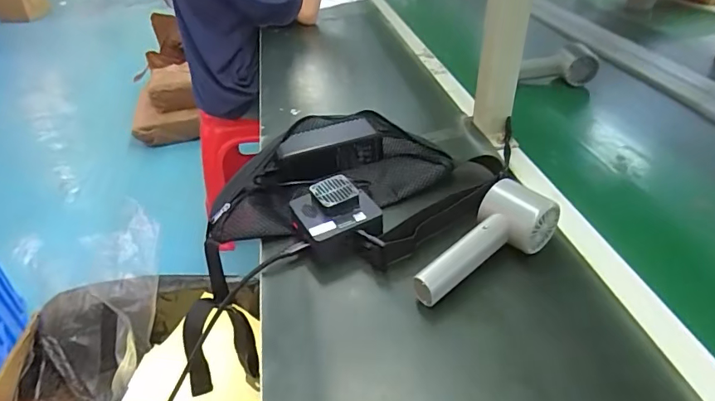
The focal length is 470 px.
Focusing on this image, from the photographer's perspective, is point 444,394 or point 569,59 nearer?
point 444,394

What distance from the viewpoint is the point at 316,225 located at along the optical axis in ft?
1.524

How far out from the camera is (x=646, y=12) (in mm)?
1181

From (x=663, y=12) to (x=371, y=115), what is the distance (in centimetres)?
103.9

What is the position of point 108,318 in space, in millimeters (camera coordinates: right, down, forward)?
(-407, 193, 764)

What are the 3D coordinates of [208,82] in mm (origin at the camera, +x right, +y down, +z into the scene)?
(-424, -337, 1333)

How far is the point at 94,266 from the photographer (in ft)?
2.545

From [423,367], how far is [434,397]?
0.085 feet

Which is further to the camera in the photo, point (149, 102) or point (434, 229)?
point (149, 102)

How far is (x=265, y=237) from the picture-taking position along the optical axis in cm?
50.4

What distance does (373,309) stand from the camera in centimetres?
41.9

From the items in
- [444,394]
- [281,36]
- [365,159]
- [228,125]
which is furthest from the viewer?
[228,125]

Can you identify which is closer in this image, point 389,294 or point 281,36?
point 389,294

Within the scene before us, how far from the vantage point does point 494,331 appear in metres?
0.383

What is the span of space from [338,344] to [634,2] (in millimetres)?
1223

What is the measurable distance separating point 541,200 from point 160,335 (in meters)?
0.679

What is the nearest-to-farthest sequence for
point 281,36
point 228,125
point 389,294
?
point 389,294 → point 281,36 → point 228,125

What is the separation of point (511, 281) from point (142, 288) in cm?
62.1

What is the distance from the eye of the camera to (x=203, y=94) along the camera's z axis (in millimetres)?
1366

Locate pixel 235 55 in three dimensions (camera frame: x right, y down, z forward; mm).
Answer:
(-331, -392, 1266)

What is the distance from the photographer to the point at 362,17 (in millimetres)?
1143

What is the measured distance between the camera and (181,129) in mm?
2284

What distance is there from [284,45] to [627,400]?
97.9 centimetres
